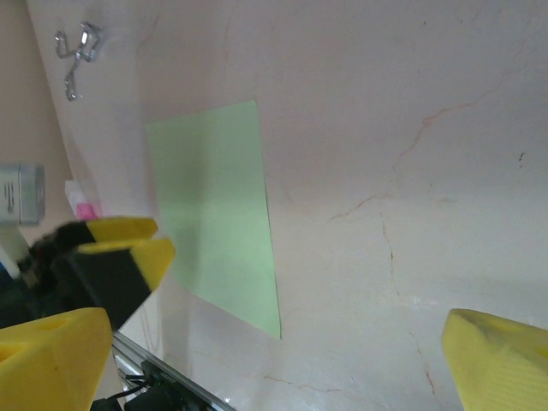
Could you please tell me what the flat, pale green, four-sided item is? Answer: A sheet of paper.
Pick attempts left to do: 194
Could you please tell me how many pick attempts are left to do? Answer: There are 194 pick attempts left to do.
Compare the surface at (318, 61) with the surface at (102, 337): which one is closer to the camera? Answer: the surface at (102, 337)
Q: distance between the point seen at (76, 51) and the sheet seen at (218, 215)? Roughly is fine. Answer: about 38 cm
How far off is the sheet seen at (218, 215) from whoever took this picture? Roughly is fine. Answer: about 31 cm
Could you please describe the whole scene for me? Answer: A pale, glossy surface with reddish-brown veins fills most of the view, and a light green sheet of paper lies on it. A small shiny metal item is near the upper left, with a grey object and something bright pink along the left side. Yellow-tipped gripper parts show along the left and at the lower right.
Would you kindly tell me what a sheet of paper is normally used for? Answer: It is normally used for writing, drawing or printing on.
Looking from the camera, how much further away is the surface at (265, 322) than the surface at (513, 295)? Roughly is fine. Answer: about 14 cm
